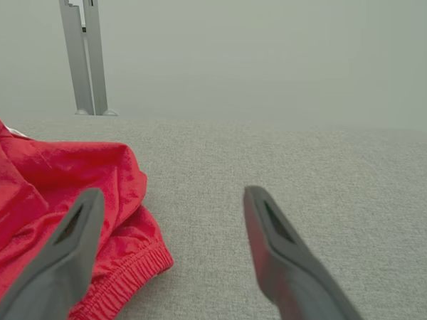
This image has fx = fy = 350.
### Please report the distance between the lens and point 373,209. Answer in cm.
32.1 cm.

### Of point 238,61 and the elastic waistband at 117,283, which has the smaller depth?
The elastic waistband at 117,283.

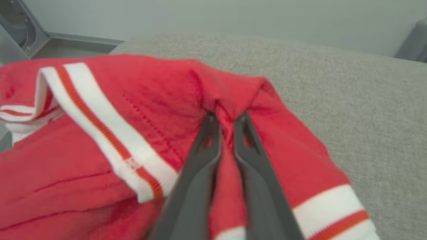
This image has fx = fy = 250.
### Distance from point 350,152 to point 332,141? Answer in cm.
1.4 cm.

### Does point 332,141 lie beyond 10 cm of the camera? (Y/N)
Y.

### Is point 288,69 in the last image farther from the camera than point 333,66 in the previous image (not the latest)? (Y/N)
N.

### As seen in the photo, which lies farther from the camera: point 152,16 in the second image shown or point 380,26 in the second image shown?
Point 152,16 in the second image shown.

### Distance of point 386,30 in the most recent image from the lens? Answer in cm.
46.9 cm.

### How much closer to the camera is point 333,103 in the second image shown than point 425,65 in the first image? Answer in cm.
60.2 cm.

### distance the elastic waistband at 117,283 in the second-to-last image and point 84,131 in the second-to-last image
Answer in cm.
26.9 cm.

